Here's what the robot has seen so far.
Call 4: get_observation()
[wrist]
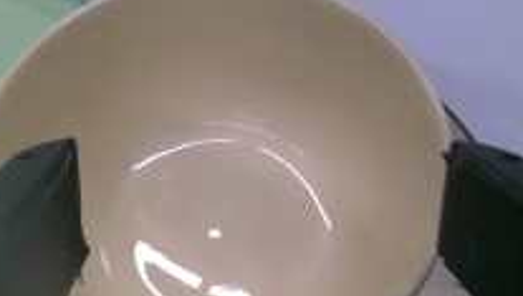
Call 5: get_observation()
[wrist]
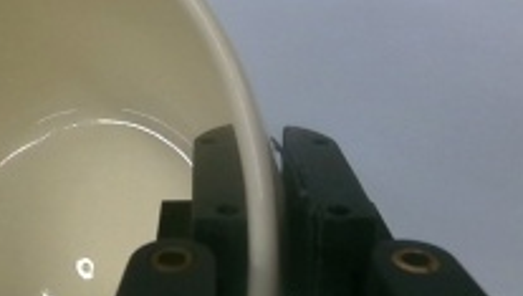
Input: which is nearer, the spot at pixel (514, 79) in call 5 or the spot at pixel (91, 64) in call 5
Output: the spot at pixel (91, 64) in call 5
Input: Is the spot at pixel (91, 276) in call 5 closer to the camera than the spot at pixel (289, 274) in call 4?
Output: yes
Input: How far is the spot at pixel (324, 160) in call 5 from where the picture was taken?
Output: approx. 89 millimetres
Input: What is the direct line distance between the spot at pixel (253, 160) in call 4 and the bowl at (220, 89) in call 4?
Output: approx. 26 millimetres
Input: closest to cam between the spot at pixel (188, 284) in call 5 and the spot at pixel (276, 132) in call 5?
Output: the spot at pixel (188, 284) in call 5
